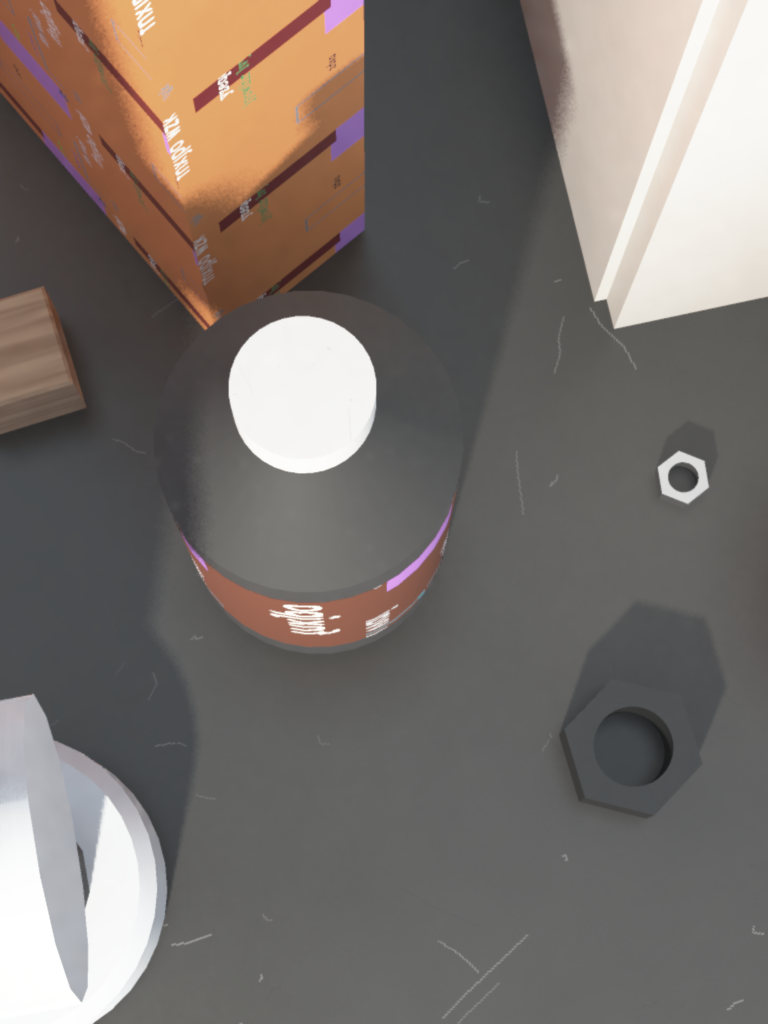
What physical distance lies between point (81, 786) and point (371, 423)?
0.482 feet

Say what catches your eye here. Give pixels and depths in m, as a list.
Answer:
- nut [689,465]: 0.583 m

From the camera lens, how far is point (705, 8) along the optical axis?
408mm

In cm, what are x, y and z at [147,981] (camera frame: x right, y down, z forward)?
(-6.2, 12.3, 56.0)

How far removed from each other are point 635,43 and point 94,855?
0.24m

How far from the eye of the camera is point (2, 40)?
0.53 m

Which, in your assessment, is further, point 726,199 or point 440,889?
point 440,889

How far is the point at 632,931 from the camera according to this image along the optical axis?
1.850ft

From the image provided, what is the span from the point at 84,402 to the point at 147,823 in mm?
119

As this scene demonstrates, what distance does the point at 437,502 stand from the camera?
0.47 metres

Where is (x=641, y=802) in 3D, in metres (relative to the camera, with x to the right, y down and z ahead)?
(0.067, 0.075, 0.553)

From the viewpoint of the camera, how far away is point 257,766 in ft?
1.88

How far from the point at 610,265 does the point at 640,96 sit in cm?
9.2

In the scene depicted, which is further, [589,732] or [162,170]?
[589,732]

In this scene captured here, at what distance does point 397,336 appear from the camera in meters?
0.48

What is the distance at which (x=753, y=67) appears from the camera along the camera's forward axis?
419 mm

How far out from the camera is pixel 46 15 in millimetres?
456

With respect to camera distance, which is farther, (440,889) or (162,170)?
(440,889)
